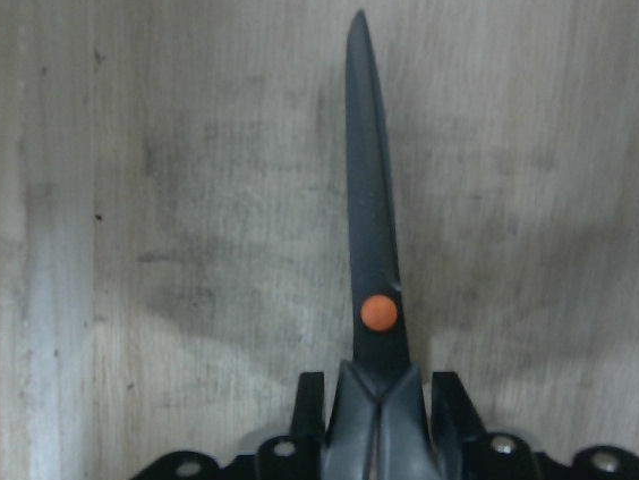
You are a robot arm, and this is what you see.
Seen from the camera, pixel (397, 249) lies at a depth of 15.6 cm.
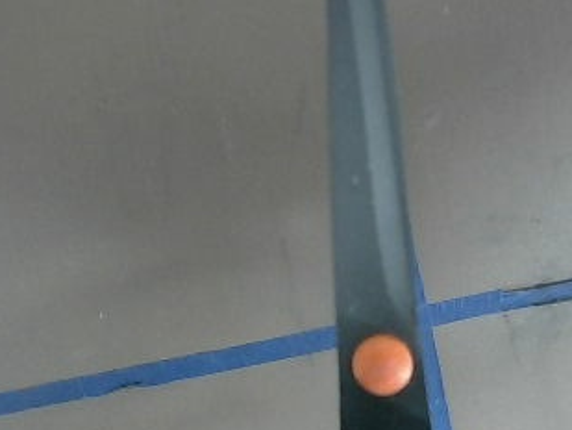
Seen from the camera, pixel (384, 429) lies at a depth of 14.6 cm.
